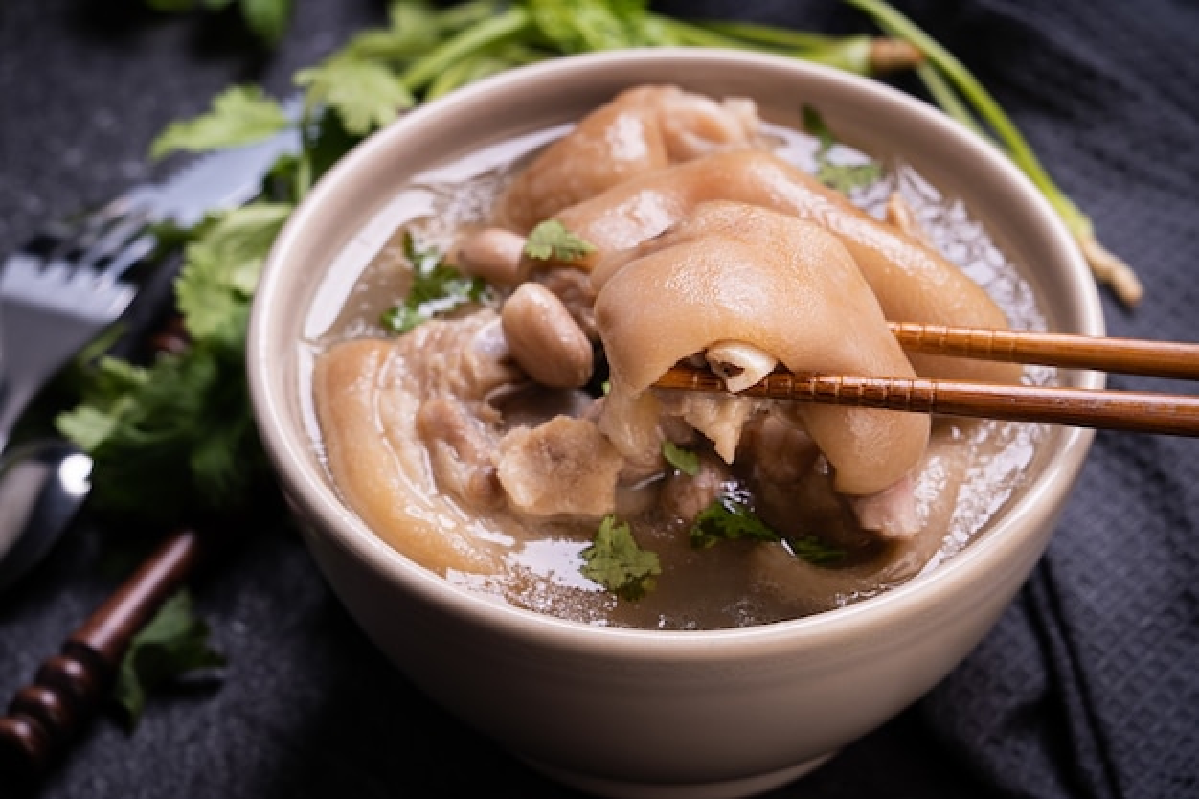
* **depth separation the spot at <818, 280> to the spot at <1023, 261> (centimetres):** 6.2
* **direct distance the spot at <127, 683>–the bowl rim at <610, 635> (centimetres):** 13.8
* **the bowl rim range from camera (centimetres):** 34.3
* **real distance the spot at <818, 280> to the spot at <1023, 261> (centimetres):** 7.7
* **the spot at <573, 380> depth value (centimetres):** 38.8
